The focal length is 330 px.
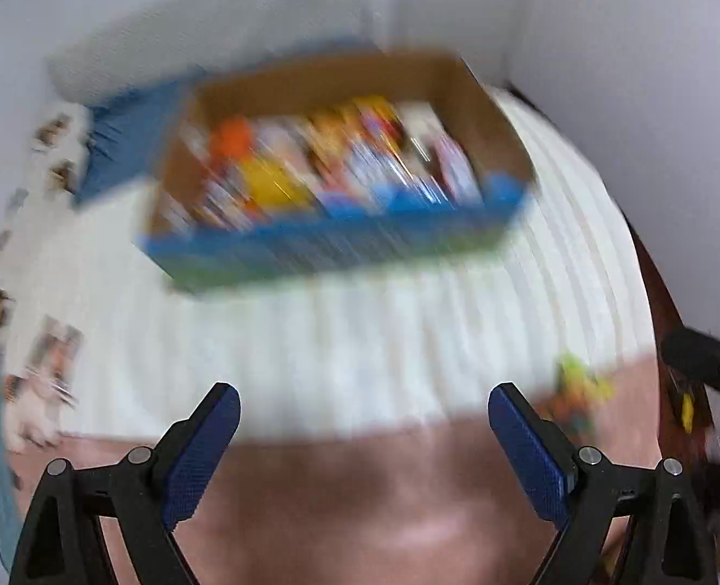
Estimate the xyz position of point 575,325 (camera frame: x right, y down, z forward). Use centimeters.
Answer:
(22.7, 3.5, 29.7)

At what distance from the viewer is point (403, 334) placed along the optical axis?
298 millimetres

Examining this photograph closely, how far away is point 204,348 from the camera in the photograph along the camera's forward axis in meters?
0.29

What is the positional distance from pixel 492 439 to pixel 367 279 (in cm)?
19.1

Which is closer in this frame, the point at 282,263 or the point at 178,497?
the point at 178,497

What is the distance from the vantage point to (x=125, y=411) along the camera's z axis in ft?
0.87

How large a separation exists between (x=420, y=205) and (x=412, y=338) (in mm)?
118

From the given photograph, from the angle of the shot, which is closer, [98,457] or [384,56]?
[98,457]

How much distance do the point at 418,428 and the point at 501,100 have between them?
502 mm

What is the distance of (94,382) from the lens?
270 millimetres

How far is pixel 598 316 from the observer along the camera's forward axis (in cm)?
30.9

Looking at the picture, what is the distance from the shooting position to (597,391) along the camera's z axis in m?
0.28

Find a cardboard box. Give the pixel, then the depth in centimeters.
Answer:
(490,113), 28.1 centimeters

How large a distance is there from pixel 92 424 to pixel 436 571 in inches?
15.24

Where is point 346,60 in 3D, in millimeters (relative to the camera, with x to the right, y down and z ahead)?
(-17, -285, 337)

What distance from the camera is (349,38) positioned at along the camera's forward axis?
48.67 inches

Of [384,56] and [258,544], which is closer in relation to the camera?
[258,544]

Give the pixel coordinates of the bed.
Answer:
(387,357)

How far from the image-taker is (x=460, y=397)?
27.5cm
